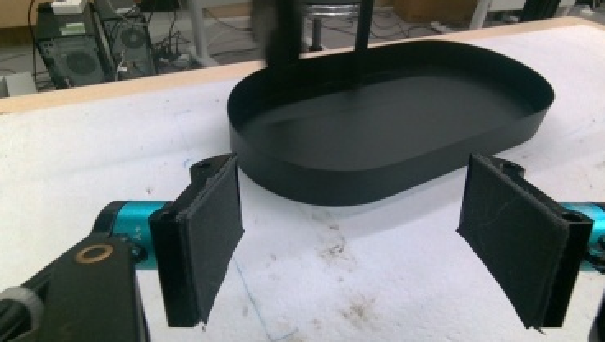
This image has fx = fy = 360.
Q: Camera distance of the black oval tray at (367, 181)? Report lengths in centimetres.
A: Approximately 21.9 centimeters.
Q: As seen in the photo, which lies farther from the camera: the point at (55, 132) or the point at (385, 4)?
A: The point at (385, 4).
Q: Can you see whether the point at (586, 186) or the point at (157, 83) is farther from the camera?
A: The point at (157, 83).
